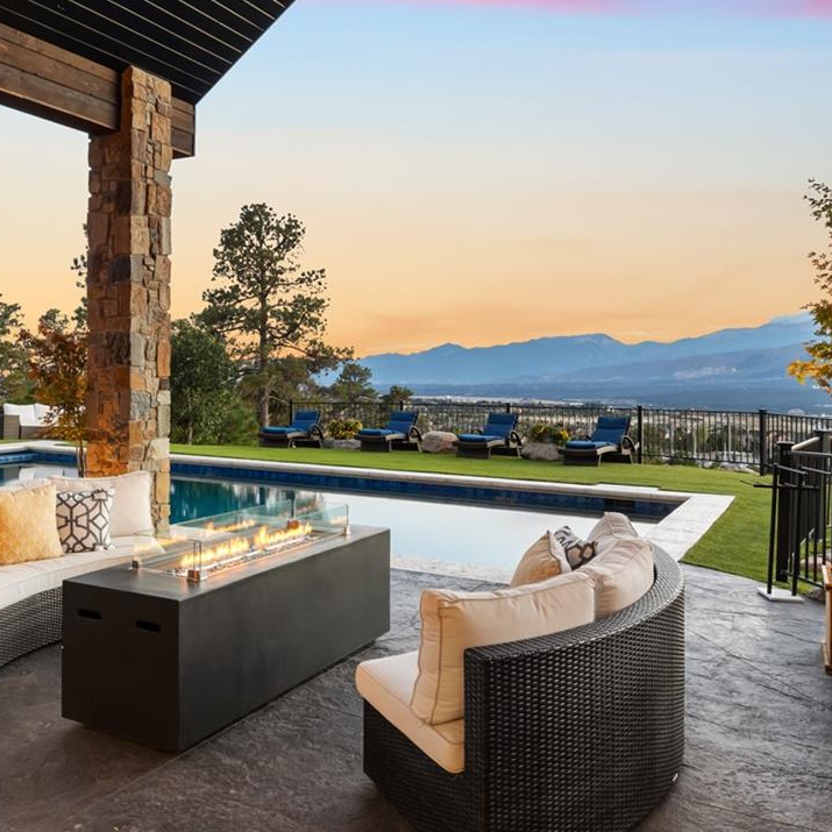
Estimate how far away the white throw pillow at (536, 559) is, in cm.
296.1
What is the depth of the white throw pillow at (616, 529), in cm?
323.8
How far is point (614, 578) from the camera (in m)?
2.768
